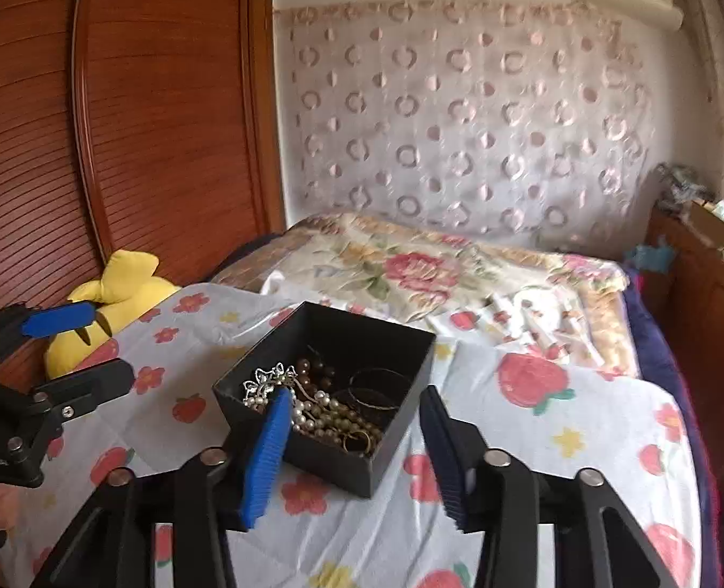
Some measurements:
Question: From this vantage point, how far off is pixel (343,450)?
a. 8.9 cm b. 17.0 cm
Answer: b.

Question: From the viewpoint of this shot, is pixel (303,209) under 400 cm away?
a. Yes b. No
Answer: a.

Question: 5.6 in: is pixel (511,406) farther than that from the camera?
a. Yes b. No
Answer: a.

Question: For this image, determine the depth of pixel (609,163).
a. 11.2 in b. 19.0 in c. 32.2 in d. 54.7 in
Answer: d.

